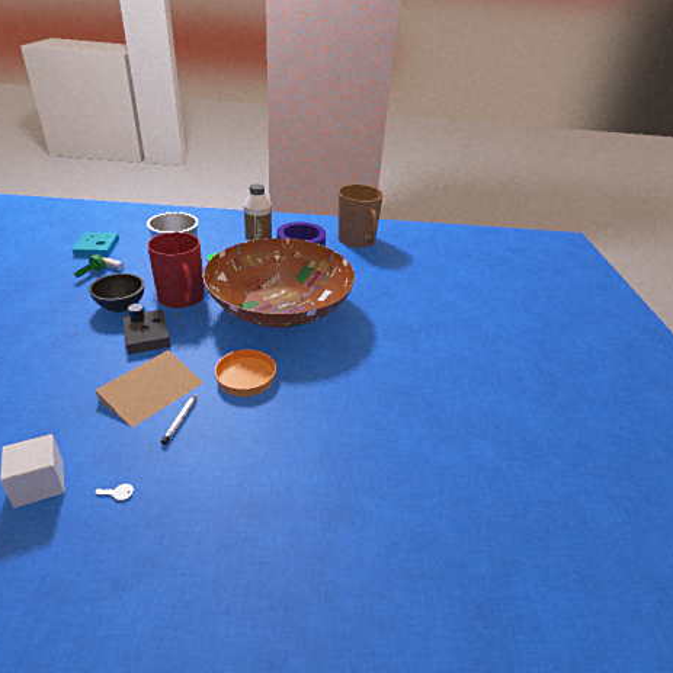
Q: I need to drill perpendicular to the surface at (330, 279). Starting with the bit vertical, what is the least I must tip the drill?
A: 44°
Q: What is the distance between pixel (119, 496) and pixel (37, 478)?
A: 3 in
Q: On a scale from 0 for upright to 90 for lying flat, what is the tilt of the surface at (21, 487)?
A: 0°
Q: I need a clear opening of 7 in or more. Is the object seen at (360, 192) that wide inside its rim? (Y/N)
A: N
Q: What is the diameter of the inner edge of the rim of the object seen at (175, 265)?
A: 3 in
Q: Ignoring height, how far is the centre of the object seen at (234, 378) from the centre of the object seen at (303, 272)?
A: 8 in
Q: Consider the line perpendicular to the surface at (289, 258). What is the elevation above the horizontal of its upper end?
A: 40°
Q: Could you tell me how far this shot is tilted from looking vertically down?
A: 53°
